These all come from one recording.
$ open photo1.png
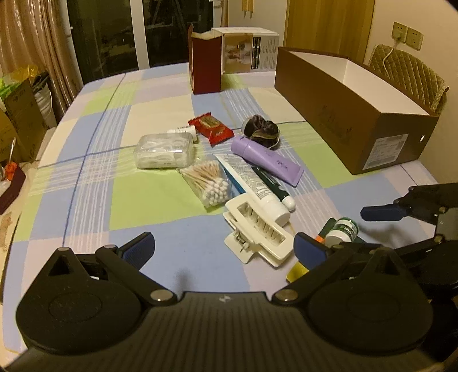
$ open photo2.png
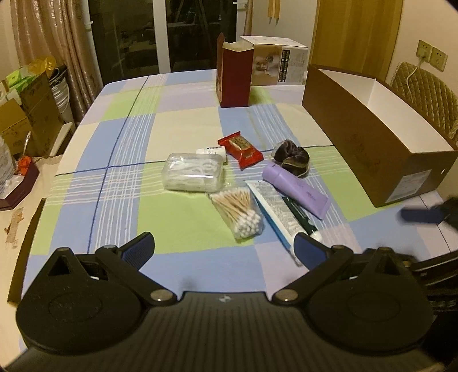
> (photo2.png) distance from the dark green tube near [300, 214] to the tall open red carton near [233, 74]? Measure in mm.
324
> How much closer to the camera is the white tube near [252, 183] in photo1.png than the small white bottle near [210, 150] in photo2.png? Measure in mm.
82
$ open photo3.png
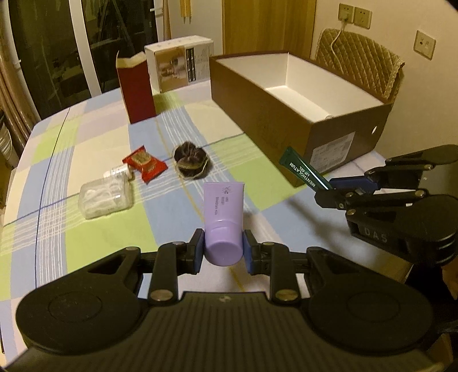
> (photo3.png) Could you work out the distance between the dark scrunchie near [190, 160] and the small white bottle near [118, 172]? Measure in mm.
124
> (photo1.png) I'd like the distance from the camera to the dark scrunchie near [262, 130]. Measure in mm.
324
